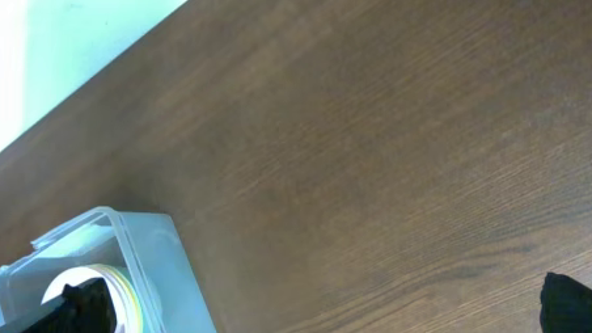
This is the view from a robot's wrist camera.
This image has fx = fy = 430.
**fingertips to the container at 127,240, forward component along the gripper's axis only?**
About 10 in

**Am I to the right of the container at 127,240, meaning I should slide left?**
Yes

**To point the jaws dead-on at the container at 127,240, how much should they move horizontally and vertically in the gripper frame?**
Left by 7 in, down by 7 in

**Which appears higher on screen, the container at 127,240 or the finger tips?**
The container at 127,240

